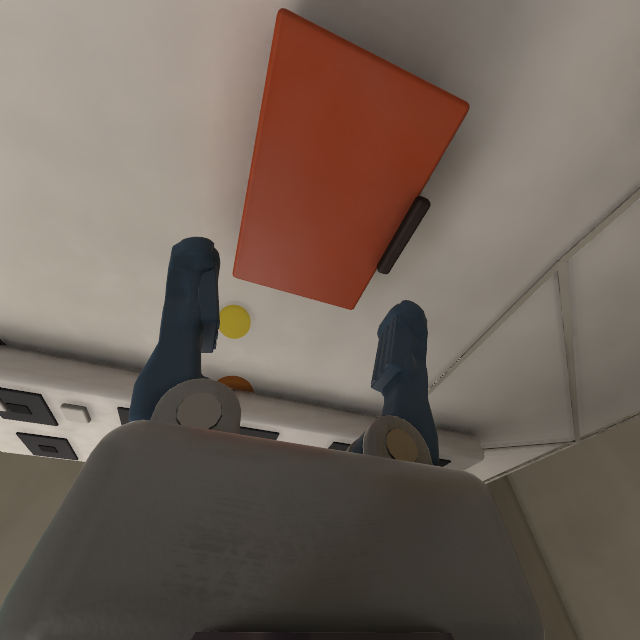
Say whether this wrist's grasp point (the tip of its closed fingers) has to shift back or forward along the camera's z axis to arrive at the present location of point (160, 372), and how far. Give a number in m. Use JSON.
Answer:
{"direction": "back", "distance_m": 0.056}

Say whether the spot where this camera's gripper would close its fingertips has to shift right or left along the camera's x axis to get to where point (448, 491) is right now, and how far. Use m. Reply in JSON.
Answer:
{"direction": "right", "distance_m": 0.029}

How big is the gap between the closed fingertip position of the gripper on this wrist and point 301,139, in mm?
104

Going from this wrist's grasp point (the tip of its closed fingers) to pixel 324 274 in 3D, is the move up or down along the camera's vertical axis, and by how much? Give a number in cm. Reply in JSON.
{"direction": "up", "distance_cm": 2.5}

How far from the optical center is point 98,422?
16.65 inches

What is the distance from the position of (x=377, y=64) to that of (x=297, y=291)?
6.03 inches

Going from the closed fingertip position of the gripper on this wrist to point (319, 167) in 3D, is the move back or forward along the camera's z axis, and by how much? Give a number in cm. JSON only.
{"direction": "forward", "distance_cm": 5.5}

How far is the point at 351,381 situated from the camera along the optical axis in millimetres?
434

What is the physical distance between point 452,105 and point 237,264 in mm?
172

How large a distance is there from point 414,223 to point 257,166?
0.356 ft

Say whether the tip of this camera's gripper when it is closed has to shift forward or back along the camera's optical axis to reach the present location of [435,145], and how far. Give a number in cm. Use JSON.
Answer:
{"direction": "forward", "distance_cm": 4.6}

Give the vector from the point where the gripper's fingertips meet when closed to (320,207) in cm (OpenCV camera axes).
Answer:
(0.6, -6.5, 7.2)

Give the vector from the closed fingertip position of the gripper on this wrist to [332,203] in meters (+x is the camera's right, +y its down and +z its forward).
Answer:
(0.014, -0.067, 0.070)

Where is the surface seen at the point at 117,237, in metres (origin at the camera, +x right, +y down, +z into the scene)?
(-0.195, -0.080, 0.273)

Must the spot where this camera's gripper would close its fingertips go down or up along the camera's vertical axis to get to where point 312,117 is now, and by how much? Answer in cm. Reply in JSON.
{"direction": "up", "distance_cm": 10.2}

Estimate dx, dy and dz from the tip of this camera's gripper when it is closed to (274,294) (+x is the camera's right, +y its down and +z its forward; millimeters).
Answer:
(-46, -16, 197)

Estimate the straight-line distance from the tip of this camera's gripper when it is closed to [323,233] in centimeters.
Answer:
9.9

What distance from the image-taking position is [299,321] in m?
0.35

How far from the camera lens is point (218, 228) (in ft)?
0.87

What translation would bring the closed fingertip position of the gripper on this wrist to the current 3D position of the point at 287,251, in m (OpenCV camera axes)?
(-0.020, -0.040, 0.095)
